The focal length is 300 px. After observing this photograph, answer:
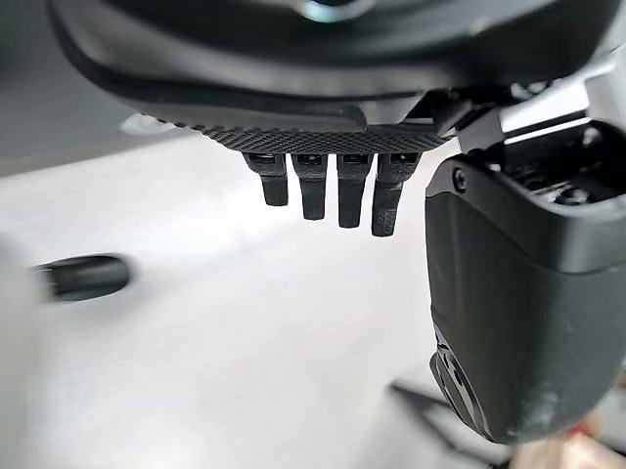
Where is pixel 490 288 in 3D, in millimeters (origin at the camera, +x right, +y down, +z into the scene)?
(38, 10, 70)

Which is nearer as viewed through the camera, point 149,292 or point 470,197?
point 470,197

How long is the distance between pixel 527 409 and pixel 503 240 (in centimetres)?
4.2

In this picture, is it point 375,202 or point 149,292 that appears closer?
point 375,202

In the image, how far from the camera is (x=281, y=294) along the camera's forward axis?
66.0 cm

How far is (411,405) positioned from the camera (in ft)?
2.483

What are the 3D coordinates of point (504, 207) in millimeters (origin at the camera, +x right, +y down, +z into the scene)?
(36, -8, 61)

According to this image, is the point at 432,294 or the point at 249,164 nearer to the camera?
the point at 432,294

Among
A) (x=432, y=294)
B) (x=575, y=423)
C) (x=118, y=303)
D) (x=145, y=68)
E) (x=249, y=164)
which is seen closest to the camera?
(x=145, y=68)

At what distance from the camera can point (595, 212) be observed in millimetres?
49

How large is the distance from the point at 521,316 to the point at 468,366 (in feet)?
0.108

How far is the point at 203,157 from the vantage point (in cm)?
61.2

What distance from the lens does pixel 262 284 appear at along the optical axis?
639 millimetres

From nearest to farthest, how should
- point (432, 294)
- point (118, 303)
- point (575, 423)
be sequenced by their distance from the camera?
point (575, 423), point (432, 294), point (118, 303)

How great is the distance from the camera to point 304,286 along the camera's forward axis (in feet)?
2.284

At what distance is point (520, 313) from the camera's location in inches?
2.46

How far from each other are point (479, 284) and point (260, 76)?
0.066 m

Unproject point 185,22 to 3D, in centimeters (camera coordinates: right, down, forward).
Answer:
(-2.3, -3.6, 4.9)

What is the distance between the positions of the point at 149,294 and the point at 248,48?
0.570 m

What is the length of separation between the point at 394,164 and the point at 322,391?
2.155ft

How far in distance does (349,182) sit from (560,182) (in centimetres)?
10.3

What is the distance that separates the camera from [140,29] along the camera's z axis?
49 mm

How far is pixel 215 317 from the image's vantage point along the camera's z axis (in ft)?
1.888
